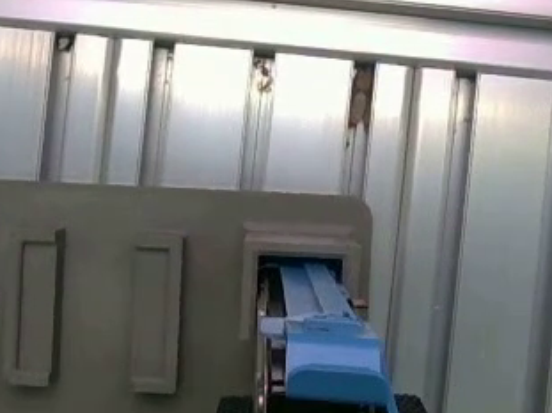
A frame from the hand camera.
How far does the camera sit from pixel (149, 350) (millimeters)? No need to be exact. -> 264 mm
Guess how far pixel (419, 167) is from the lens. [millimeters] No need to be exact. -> 279 mm
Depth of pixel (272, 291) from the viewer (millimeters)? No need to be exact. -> 214 mm
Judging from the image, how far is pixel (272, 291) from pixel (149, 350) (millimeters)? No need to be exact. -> 74 mm
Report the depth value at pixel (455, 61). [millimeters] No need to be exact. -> 275 mm
